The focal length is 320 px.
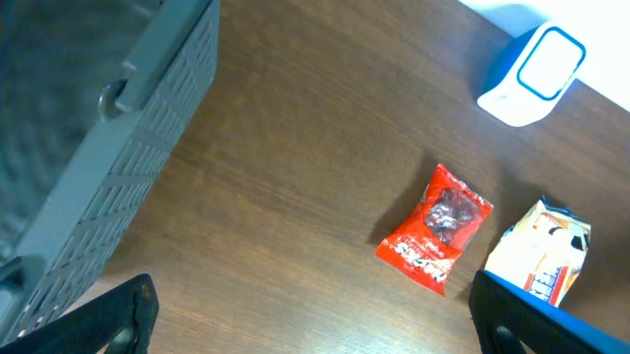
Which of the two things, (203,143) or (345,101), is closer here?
(203,143)

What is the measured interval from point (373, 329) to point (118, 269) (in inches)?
13.90

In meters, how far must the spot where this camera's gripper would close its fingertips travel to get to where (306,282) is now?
0.367

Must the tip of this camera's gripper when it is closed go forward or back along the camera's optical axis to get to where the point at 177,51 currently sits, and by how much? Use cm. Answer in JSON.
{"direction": "forward", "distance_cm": 6.8}

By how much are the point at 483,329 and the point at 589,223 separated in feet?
2.056

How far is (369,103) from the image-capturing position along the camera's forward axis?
474 mm

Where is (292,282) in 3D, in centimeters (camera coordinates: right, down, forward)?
(-3.2, 14.5, 44.1)

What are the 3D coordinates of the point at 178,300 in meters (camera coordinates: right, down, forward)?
(-0.178, 0.158, 0.410)

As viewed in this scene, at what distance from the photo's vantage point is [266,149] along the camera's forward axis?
44.1cm

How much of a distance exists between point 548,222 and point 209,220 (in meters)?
0.480

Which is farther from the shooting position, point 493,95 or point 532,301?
point 493,95

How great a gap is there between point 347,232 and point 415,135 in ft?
0.594

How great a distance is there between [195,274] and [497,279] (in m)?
0.401

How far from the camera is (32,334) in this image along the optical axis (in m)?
0.062

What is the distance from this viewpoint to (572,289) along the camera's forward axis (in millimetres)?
535

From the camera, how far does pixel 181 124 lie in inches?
13.82

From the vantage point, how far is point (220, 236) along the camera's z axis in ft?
1.391

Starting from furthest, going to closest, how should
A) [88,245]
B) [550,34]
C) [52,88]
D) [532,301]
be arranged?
[550,34], [52,88], [88,245], [532,301]

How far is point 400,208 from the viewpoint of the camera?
1.566ft

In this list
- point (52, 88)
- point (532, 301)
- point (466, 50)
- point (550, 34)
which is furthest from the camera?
point (466, 50)

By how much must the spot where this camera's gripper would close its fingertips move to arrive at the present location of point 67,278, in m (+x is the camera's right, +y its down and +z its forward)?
(-0.188, 0.043, 0.145)

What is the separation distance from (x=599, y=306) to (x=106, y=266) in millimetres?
771

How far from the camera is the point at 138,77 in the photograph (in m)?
0.152

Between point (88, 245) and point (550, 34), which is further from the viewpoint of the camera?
point (550, 34)

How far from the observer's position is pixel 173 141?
1.174 feet

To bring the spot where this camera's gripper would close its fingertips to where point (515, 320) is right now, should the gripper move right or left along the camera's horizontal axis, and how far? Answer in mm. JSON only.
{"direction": "right", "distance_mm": 48}

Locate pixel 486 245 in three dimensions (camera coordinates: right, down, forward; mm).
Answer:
(271, 107, 505)
